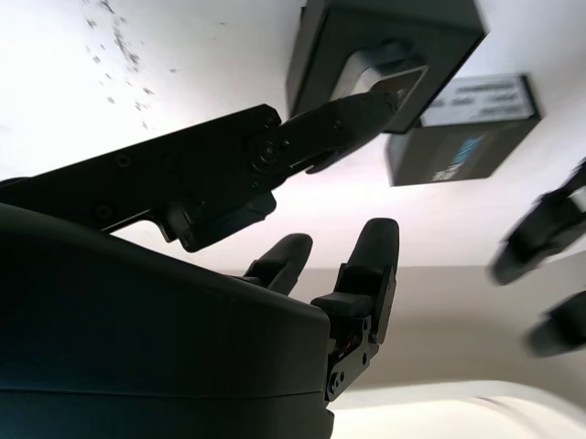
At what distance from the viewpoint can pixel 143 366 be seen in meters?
0.055

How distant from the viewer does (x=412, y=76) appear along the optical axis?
0.637 feet

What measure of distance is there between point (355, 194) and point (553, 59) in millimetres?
219

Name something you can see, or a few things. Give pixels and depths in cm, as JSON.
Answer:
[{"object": "box", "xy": [317, 55], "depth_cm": 18.4}]

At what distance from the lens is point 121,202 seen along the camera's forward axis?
0.238 ft

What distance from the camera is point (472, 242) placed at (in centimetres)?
63.6

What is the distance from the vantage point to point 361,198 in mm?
432

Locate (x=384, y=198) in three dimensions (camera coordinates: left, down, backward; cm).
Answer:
(-10.1, -2.7, -43.7)

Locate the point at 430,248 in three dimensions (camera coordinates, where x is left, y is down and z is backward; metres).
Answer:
(-0.233, 0.050, -0.644)

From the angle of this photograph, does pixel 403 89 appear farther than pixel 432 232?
No

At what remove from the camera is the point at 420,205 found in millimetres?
468

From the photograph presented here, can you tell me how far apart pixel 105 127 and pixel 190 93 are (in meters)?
0.082

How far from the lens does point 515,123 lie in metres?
0.253

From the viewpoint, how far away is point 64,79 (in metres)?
0.235

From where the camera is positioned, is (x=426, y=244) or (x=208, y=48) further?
(x=426, y=244)

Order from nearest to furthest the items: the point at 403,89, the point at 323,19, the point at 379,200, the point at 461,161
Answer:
the point at 323,19 → the point at 403,89 → the point at 461,161 → the point at 379,200

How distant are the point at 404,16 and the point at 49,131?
0.272m

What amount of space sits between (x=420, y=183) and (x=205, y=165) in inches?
10.86
